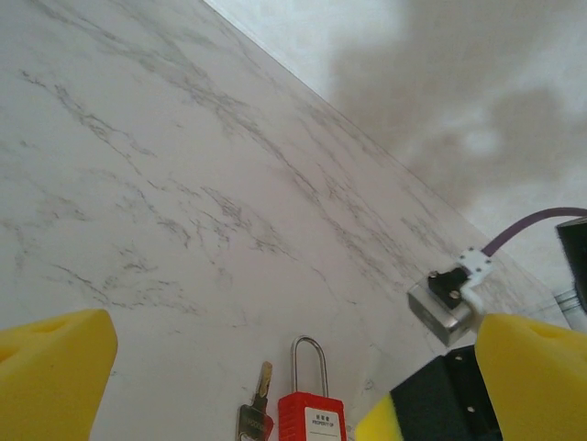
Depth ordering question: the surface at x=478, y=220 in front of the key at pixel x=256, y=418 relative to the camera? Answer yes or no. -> No
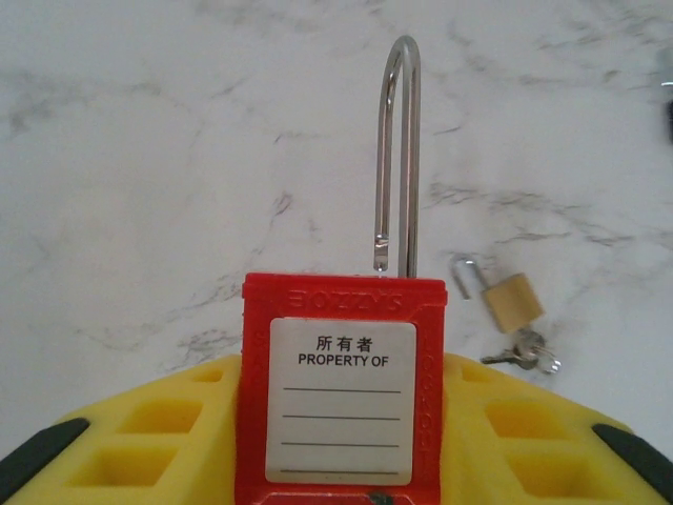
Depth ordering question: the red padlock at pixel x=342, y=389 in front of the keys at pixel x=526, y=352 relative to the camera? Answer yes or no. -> Yes
